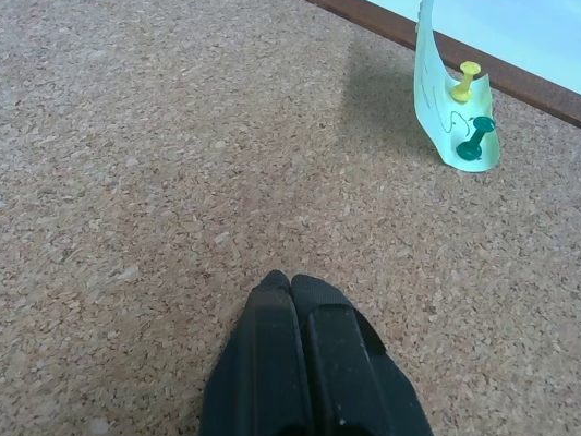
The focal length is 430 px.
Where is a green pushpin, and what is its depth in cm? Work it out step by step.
Pixel: (469, 149)
Edges: (464, 159), (486, 117)
Span in pixels = √((486 − 464)² + (159 − 117)²) = 47 px
Physical span ≈ 1.4 cm
Distance = focal length × physical span ÷ span in pixels = 430 × 1.4 ÷ 47 = 12.8 cm
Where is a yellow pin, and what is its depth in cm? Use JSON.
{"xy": [462, 93], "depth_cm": 15.7}
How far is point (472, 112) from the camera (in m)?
0.157
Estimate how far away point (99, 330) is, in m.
0.096
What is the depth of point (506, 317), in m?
0.109
